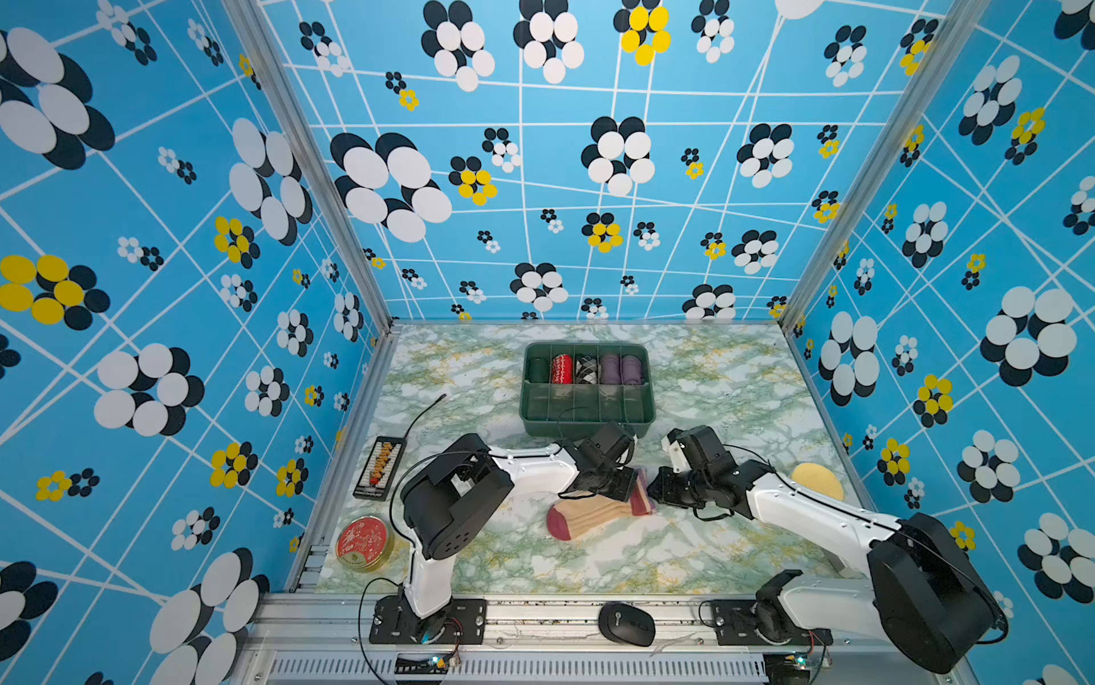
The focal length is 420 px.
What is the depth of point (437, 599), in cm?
62.5
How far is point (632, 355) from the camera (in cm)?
105.7
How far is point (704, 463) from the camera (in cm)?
70.8
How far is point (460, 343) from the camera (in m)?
1.176
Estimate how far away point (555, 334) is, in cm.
120.7
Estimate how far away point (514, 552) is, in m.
0.832
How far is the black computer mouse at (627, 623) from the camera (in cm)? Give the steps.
Edges: (599, 623), (655, 623)
True size: about 10.0 cm
Apparent size = 655 - 599 = 56 px
Depth = focal length * true size / apparent size = 420 * 10.0 / 56 = 75.0 cm
